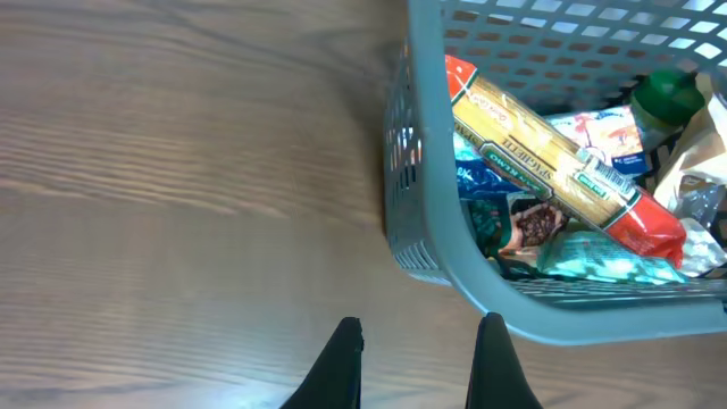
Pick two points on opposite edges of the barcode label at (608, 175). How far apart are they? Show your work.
Actual size: about 3.8 cm
Opposite edges: (595, 166), (633, 193)
Size in the image = sqrt((633 - 595)^2 + (193 - 166)^2) = 47 px
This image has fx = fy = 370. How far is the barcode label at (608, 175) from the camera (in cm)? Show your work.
Distance from the camera = focal length * actual size / size in the image = 370 * 3.8 / 47 = 29.9 cm
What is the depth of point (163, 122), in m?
0.432
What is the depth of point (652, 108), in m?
0.412
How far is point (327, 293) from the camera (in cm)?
42.3
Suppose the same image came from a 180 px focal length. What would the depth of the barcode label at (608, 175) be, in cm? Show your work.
Distance from the camera = focal length * actual size / size in the image = 180 * 3.8 / 47 = 14.6 cm
